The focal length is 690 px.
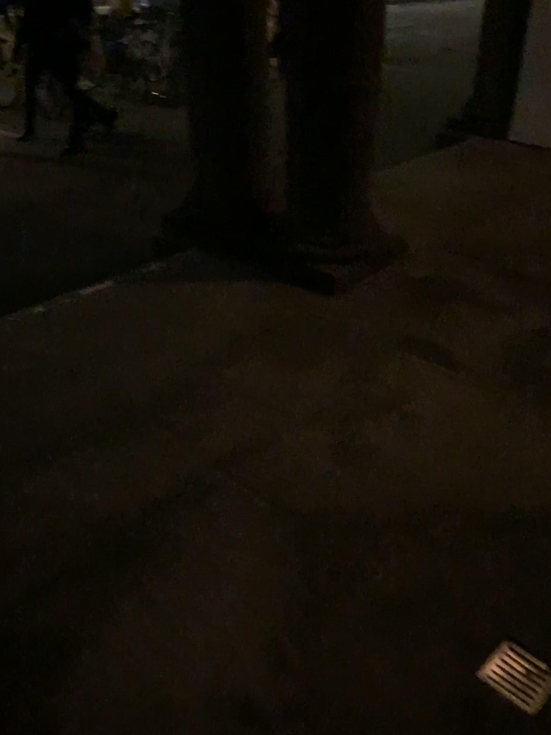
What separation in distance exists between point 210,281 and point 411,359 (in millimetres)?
1145

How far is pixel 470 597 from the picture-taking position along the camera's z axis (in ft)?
5.65

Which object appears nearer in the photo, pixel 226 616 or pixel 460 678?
pixel 460 678

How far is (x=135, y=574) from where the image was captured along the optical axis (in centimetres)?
179

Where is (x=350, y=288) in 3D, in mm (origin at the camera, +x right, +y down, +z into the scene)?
(348, -370, 3207)

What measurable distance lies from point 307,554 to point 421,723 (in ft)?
1.69

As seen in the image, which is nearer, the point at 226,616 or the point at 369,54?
the point at 226,616

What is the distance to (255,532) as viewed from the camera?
6.29 feet

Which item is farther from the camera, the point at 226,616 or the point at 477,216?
the point at 477,216

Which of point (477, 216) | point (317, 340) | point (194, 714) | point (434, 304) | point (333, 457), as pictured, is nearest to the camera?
point (194, 714)

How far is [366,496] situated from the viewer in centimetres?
203

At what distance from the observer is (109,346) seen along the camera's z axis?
2784 millimetres

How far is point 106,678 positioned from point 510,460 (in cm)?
134

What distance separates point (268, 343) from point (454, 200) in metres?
2.07

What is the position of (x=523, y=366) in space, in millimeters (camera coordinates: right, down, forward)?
(945, -5, 2635)

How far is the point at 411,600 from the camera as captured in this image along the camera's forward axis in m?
1.71

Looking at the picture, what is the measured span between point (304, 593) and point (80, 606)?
0.56 m

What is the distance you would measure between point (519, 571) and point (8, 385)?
1.85m

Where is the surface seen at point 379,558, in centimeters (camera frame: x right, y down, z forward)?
(28, 51, 183)

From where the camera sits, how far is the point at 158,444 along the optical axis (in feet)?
7.35

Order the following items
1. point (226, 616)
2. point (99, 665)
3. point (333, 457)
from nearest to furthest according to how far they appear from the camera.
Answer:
point (99, 665) → point (226, 616) → point (333, 457)

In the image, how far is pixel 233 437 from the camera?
2267 mm

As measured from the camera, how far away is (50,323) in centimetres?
296
